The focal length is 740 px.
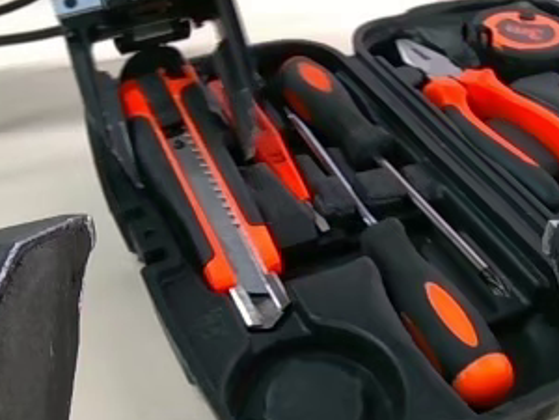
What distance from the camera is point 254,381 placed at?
0.25 metres

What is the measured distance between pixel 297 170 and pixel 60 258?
24.4 centimetres

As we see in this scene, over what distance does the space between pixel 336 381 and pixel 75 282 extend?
0.549 ft

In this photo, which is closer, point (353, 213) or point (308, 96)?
point (353, 213)

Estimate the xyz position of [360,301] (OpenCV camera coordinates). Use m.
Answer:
(0.030, 0.034, 0.272)

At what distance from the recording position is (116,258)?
31.4cm

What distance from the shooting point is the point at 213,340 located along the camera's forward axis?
26.1 centimetres

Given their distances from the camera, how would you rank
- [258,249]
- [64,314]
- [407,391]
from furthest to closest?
[258,249]
[407,391]
[64,314]

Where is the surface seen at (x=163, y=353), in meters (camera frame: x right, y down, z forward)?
(-0.044, 0.054, 0.276)

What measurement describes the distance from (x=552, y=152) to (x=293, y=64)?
0.14m

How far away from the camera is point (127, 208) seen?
1.006ft

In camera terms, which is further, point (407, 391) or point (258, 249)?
point (258, 249)

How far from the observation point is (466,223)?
30.2cm

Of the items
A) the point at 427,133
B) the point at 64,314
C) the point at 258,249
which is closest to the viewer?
the point at 64,314

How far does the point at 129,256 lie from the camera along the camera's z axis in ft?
1.03

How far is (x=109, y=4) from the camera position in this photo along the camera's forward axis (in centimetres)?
29.7

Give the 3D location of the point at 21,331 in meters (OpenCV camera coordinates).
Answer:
(-0.026, 0.012, 0.072)

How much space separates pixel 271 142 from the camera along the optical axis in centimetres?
33.7

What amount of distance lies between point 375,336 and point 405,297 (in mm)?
24

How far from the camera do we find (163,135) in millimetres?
322

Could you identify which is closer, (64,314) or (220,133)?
(64,314)

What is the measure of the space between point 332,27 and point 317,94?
0.506 feet

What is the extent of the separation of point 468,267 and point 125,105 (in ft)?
0.54
